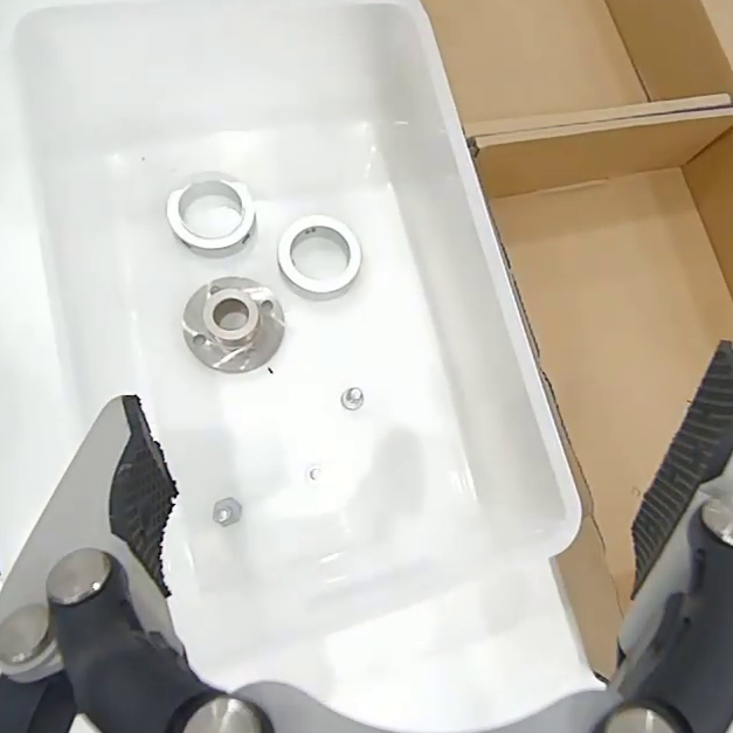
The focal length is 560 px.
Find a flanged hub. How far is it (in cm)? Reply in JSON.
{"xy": [228, 325], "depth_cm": 32.0}
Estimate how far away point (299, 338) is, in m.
0.339
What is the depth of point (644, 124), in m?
0.355
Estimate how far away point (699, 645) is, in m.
0.068
